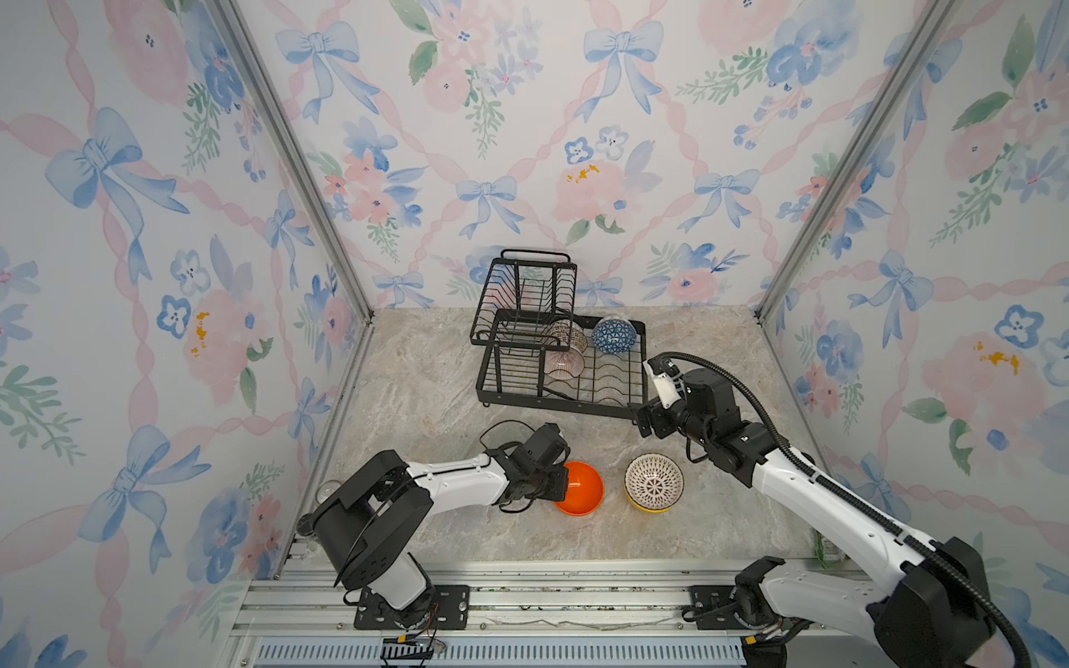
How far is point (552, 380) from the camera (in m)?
1.066
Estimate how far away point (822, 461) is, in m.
0.996
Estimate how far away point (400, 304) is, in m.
1.246
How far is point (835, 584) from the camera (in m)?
0.547
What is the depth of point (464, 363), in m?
1.112
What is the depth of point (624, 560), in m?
0.810
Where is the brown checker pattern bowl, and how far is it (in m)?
(578, 338), 1.112 m
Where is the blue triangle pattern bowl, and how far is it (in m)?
(612, 335), 1.133 m
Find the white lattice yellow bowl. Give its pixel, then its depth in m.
(653, 482), 0.868 m
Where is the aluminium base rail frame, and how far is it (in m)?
(638, 615), 0.750 m
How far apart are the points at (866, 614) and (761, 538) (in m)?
0.379
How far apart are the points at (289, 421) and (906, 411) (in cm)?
123.6
